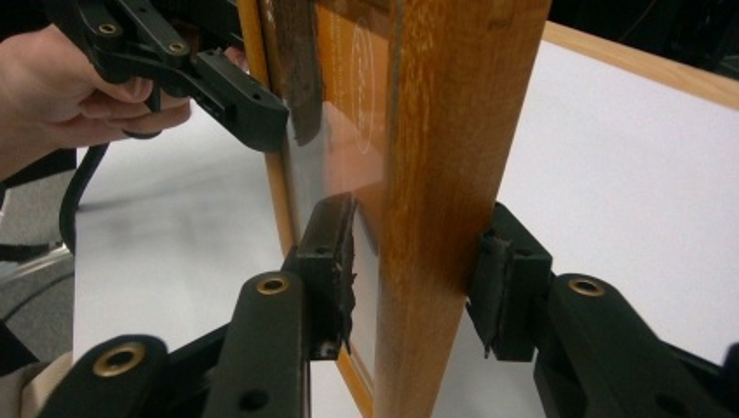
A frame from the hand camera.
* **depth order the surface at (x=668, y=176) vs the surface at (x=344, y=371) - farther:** the surface at (x=668, y=176)
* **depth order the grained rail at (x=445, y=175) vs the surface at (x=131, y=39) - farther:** the surface at (x=131, y=39)
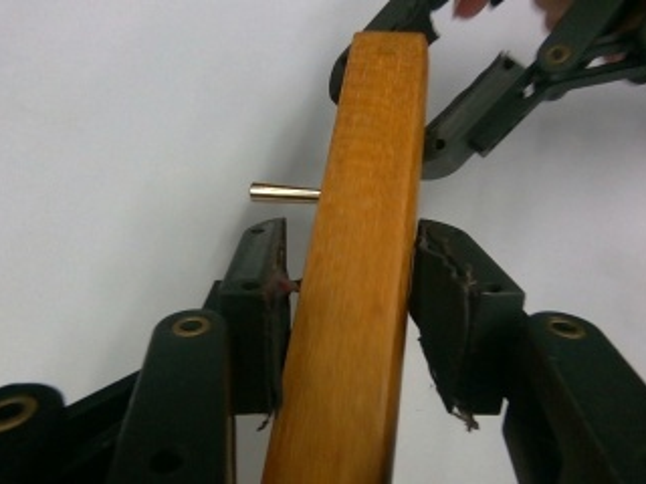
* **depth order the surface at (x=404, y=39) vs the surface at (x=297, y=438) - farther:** the surface at (x=404, y=39)
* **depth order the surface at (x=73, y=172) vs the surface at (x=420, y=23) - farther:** the surface at (x=73, y=172)
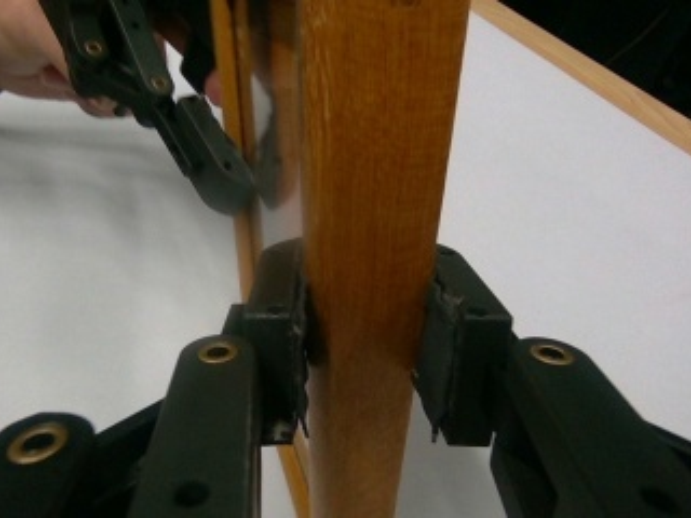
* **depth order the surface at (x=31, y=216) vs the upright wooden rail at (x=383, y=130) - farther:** the surface at (x=31, y=216)
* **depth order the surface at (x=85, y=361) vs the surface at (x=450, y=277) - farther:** the surface at (x=85, y=361)
